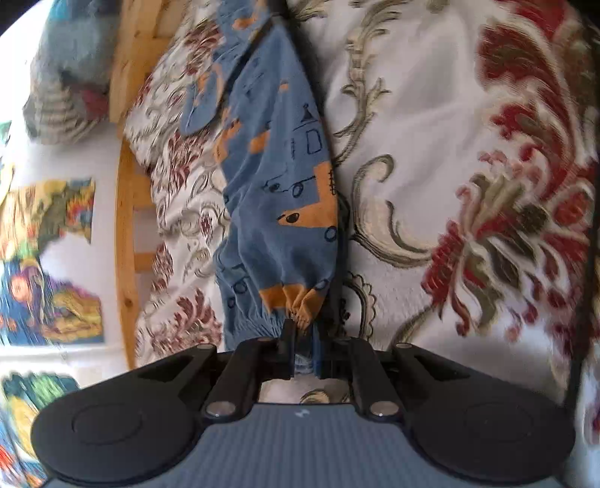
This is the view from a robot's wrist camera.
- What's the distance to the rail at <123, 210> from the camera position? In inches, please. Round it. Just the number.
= 25
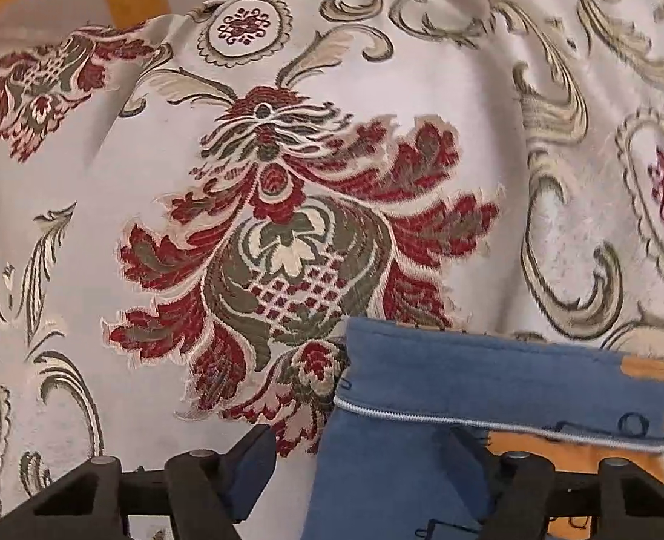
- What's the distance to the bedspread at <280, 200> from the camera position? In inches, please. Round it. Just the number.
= 7
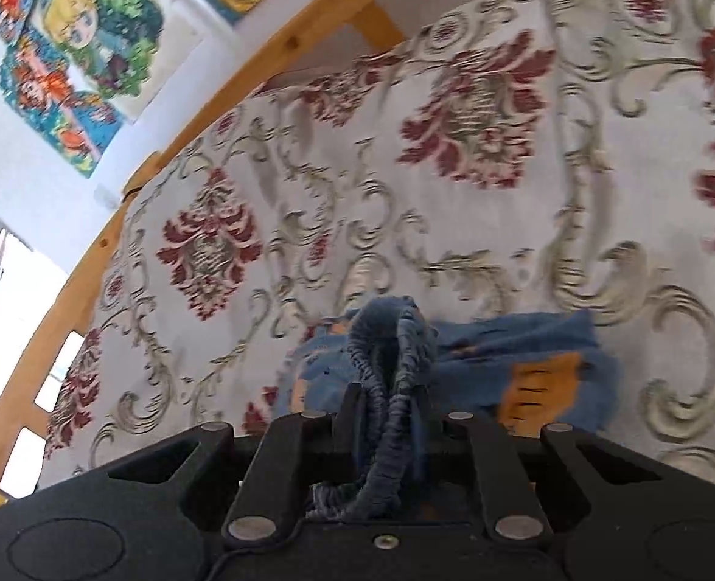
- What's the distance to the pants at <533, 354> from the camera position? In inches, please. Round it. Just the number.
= 8
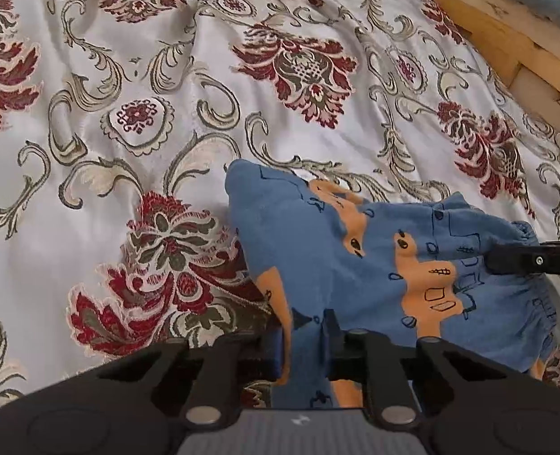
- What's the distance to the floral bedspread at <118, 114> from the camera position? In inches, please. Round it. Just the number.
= 9
